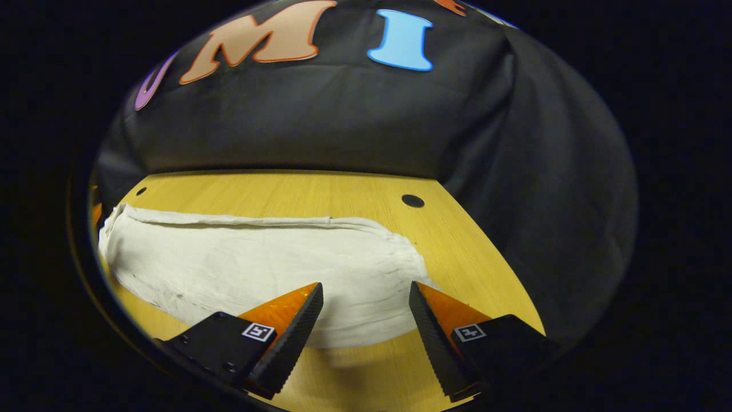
Checking the point at [354, 309] against the point at [310, 162], the one with less depth is the point at [354, 309].
The camera is separated from the point at [402, 325] by 16.3 cm.
The point at [405, 215] is at a depth of 35.8 cm.
The distance from the camera to the point at [432, 114] exceeds that to the point at [402, 233] by 6.2 cm.
The point at [502, 272] lies at roughly 25.1 cm from the camera.
